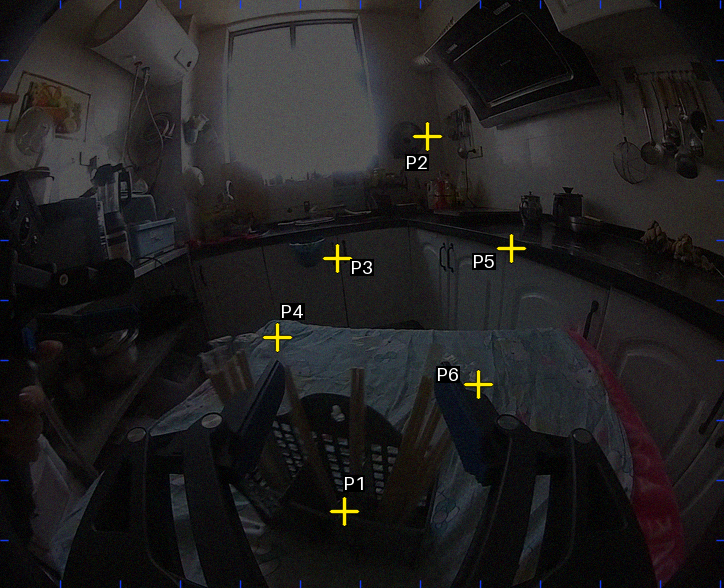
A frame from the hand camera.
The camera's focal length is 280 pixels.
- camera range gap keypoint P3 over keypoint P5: 80.2 centimeters
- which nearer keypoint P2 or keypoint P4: Keypoint P4
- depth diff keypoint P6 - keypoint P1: 25.2 centimeters
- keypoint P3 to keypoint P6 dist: 121.6 centimeters
